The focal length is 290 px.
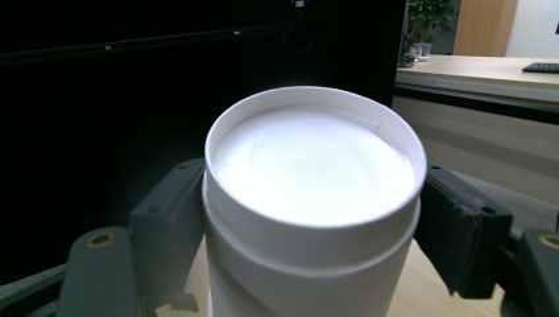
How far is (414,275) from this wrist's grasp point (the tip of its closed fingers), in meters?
0.46

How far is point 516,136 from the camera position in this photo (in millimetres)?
1231

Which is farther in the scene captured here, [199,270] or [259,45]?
[259,45]

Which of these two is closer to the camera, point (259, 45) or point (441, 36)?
point (259, 45)

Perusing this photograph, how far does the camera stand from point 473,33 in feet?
11.30

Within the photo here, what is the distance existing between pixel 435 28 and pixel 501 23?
0.77 m

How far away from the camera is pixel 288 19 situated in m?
1.38

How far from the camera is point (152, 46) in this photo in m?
1.11

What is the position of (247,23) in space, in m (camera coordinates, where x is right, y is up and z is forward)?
(-0.143, 0.606, 1.285)

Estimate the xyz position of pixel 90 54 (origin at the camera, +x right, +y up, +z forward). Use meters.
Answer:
(-0.681, 0.372, 1.026)

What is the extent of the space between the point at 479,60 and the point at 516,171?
2.382 ft

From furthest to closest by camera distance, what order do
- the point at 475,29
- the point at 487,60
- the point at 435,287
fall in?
1. the point at 475,29
2. the point at 487,60
3. the point at 435,287

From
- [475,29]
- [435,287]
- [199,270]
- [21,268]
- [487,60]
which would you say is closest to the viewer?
[435,287]

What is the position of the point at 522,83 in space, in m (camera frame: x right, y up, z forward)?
(0.966, 0.294, 1.127)

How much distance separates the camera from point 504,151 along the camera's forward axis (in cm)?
128.2

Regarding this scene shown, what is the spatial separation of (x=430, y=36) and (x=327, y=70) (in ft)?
10.62

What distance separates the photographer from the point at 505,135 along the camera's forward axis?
1.26 meters

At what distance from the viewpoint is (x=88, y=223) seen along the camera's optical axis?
47.88 inches

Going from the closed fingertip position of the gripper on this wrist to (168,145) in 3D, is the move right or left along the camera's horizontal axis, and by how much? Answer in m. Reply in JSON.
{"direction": "left", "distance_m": 0.495}

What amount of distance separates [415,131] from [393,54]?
587mm

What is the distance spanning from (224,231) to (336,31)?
1.42 meters

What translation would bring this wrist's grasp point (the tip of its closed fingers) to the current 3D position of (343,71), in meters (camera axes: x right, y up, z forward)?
(0.301, 0.419, 1.261)

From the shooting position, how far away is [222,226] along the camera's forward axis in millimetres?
74

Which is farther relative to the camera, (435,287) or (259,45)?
(259,45)

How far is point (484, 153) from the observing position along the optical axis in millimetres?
1352

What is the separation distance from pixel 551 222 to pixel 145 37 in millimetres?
1823

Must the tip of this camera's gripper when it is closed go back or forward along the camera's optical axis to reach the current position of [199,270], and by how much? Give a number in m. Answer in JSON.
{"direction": "forward", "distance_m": 0.421}
